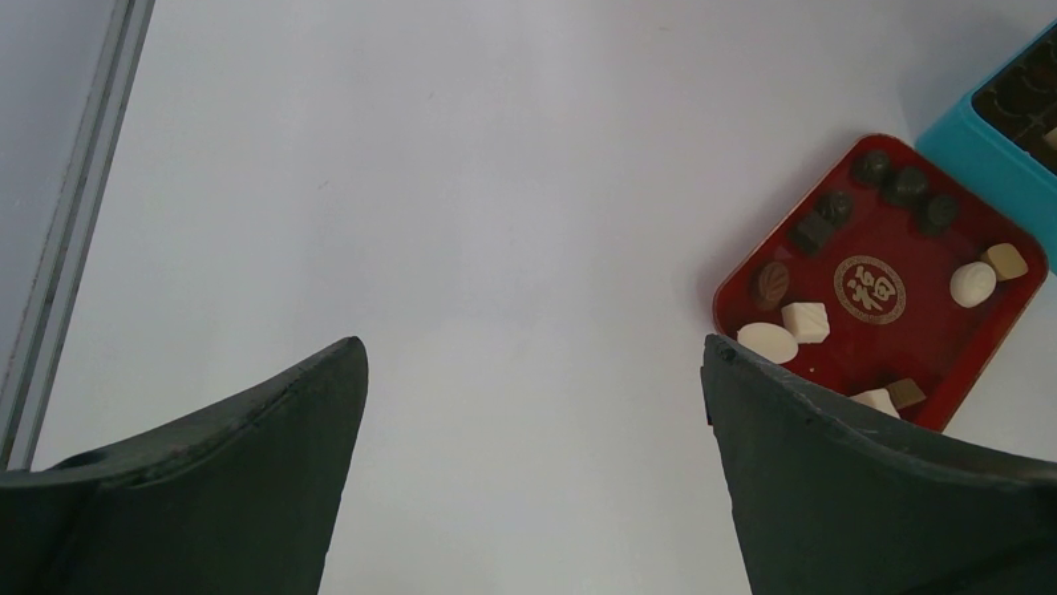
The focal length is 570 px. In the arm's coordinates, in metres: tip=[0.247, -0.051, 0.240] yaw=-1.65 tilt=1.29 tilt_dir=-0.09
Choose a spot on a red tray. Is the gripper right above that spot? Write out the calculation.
Red tray: pixel (928, 340)
Going straight down, the gripper lands at: (515, 453)
Gap right in the image: about 0.298 m
Gap up in the image: about 0.080 m
Image right, in the arm's axes = (cos(yaw), sin(yaw)) = (cos(-1.65), sin(-1.65)) = (-0.079, -0.997)
Image up, in the arm's axes = (-sin(yaw), cos(yaw)) = (0.997, -0.079)
Move = gap right * image right + gap up * image up = 0.298 * (-0.079, -0.997) + 0.080 * (0.997, -0.079) = (0.056, -0.303) m
New position = tip + move = (0.247, -0.051) + (0.056, -0.303) = (0.303, -0.354) m
Distance to move = sqrt(0.056^2 + (-0.303)^2) = 0.308 m
Lined up (within 0.02 m)? 0.308 >= 0.02, so no
